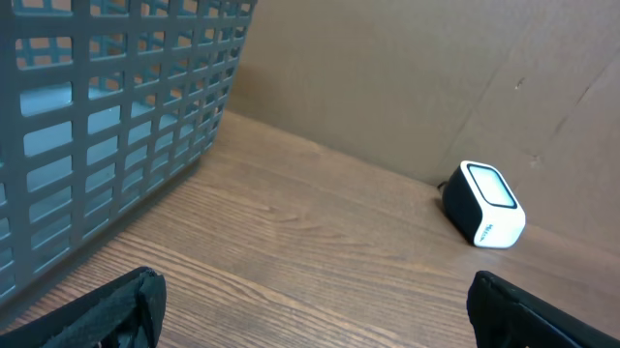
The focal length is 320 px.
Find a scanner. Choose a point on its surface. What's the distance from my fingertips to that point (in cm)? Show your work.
Where the fingertips would meet: at (308, 286), depth ≈ 9.5 cm
Scanner: at (484, 204), depth ≈ 45.7 cm
Forward = object depth - fingertip depth = 45.7 - 9.5 = 36.2 cm
Right of the fingertips ≈ 25.4 cm
Down from the fingertips ≈ 0.9 cm
Total distance = √(forward² + right² + down²) = √(36.2² + 25.4² + 0.9²) = 44.2 cm
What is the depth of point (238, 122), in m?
0.606
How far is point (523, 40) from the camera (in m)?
0.489
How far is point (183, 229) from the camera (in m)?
0.332
